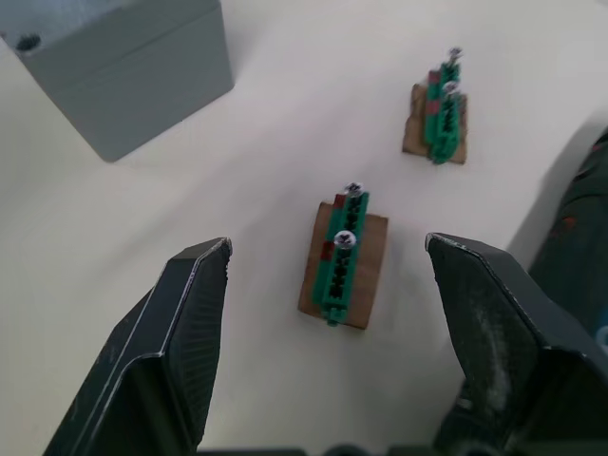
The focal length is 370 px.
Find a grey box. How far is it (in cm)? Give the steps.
Location: (127, 66)
Edges: (36, 80), (232, 80)
Span in pixels = 232 - 36 = 196 px
True span ≈ 7.7 cm
Distance from the camera = focal length * true span / span in pixels = 370 * 7.7 / 196 = 14.5 cm
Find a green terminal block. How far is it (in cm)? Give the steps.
Location: (332, 290)
Edges: (326, 322), (351, 184)
Span in pixels = sqrt((351 - 326)^2 + (322 - 184)^2) = 140 px
True span ≈ 4.8 cm
Distance from the camera = focal length * true span / span in pixels = 370 * 4.8 / 140 = 12.7 cm
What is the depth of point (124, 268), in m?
0.137
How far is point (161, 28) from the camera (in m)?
0.132
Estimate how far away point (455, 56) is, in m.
0.159
